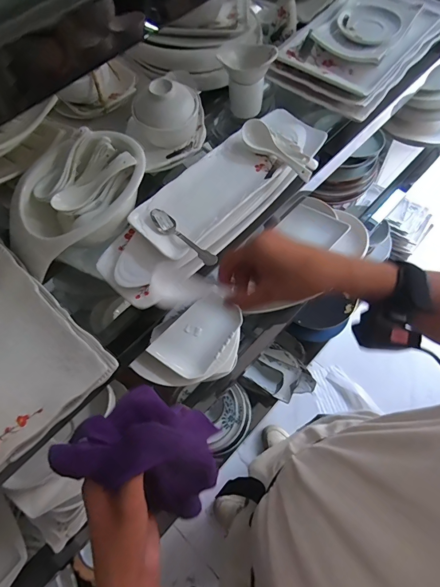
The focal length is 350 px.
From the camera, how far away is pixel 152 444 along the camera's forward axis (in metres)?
0.31

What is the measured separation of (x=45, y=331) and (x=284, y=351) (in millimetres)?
964

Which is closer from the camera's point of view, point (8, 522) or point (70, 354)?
point (70, 354)

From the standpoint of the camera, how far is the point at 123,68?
71.1 centimetres

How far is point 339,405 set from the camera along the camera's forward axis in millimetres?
1402

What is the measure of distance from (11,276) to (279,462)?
0.46 metres

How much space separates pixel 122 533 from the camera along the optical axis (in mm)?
285

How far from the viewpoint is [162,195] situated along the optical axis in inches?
22.08

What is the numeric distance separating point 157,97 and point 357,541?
1.941 ft

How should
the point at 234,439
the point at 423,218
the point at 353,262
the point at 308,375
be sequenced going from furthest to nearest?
the point at 423,218
the point at 308,375
the point at 234,439
the point at 353,262

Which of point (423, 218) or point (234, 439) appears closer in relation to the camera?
point (234, 439)

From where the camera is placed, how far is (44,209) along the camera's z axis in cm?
55.4

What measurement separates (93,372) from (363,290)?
33.4 cm

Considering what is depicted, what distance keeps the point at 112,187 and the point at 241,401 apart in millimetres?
828

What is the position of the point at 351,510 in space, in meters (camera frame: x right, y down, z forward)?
(0.101, 0.167, 0.268)

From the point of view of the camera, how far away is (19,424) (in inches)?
16.79

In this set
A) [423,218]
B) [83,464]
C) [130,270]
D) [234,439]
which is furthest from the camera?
[423,218]

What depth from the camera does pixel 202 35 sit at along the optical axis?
723 mm

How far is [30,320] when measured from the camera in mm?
487

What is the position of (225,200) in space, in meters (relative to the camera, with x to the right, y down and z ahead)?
(0.009, -0.151, 0.568)

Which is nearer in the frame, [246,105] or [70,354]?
[70,354]

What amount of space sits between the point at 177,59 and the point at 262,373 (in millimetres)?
965

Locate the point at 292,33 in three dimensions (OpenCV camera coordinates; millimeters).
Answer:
(166, -600, 803)
